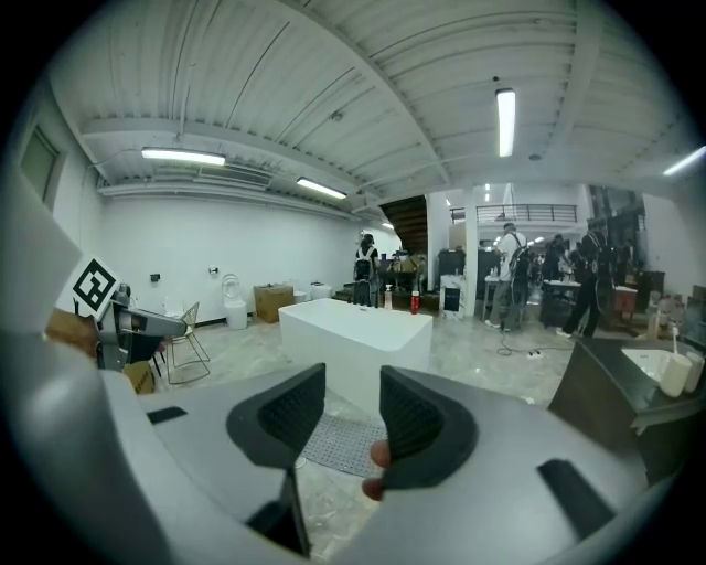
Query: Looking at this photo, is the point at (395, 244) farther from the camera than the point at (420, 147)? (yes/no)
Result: Yes.
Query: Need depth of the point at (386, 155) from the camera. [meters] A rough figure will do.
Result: 2.4m.
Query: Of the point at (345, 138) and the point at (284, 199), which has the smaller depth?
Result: The point at (345, 138).
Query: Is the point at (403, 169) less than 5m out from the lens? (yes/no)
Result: Yes.
